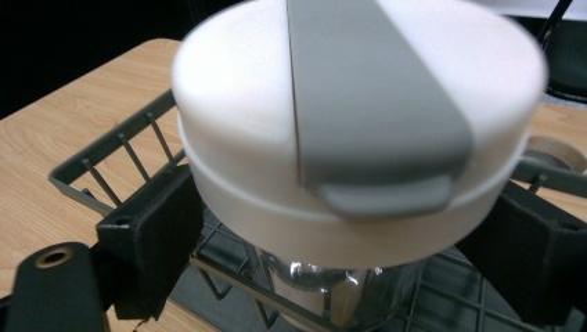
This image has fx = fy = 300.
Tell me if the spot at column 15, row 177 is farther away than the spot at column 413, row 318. yes
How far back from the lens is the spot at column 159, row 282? 6.9 cm
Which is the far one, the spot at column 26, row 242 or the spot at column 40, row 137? the spot at column 40, row 137
